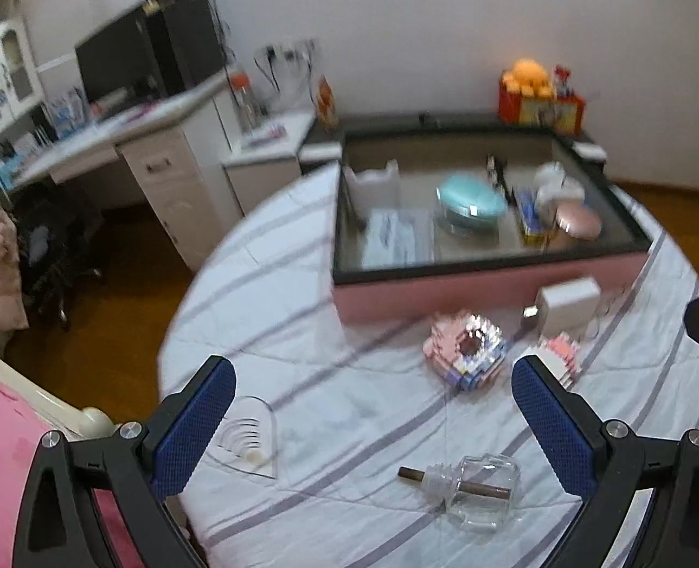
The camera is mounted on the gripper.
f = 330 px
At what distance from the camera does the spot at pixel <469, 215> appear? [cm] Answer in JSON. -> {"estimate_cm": 29.0}
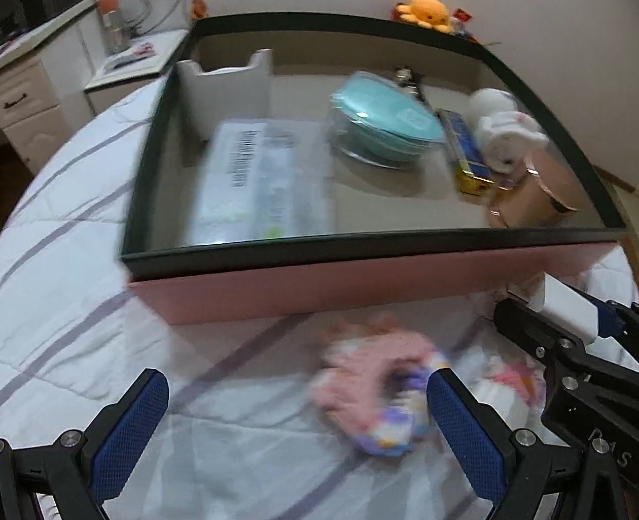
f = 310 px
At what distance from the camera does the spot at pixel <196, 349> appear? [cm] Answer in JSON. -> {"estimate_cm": 12.6}
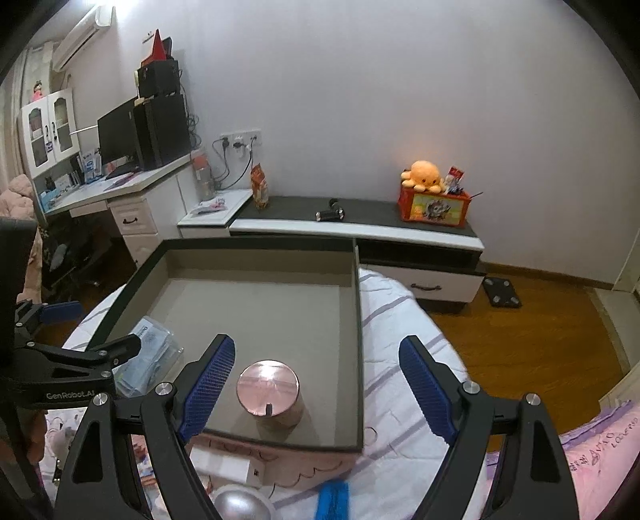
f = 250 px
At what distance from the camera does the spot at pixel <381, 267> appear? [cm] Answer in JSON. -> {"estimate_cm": 106.1}
